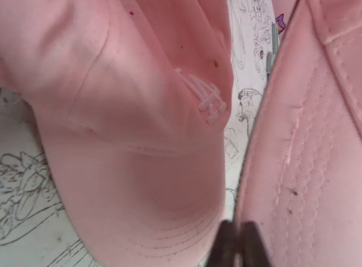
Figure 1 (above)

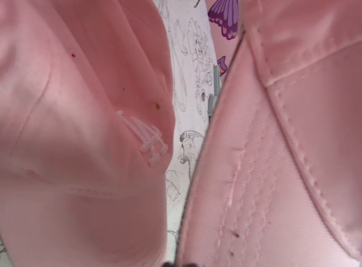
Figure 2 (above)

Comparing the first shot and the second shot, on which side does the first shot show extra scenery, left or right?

left

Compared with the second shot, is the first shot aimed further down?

yes

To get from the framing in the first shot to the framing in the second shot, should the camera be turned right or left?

right

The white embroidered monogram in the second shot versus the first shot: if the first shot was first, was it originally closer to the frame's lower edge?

no

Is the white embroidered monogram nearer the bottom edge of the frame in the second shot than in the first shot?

yes

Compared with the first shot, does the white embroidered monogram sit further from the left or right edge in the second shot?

right

